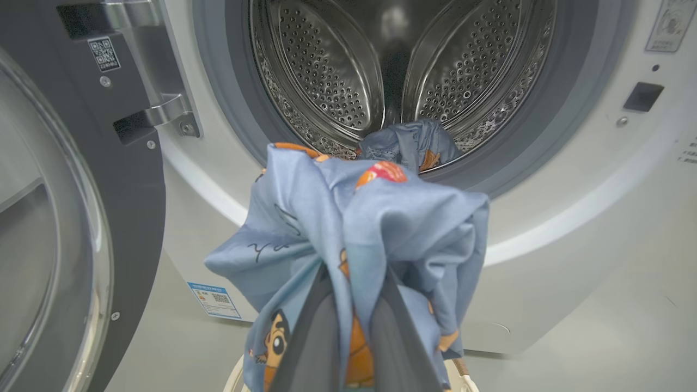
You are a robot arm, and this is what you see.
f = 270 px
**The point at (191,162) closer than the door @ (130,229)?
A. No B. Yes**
A

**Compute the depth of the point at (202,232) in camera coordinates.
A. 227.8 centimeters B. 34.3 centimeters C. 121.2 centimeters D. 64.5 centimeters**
B

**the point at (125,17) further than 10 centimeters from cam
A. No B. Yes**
B

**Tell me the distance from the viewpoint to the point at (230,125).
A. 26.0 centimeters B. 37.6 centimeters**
A

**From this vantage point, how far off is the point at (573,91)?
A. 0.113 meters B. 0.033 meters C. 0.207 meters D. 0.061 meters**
C

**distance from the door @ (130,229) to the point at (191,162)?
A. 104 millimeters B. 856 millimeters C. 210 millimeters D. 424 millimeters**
A

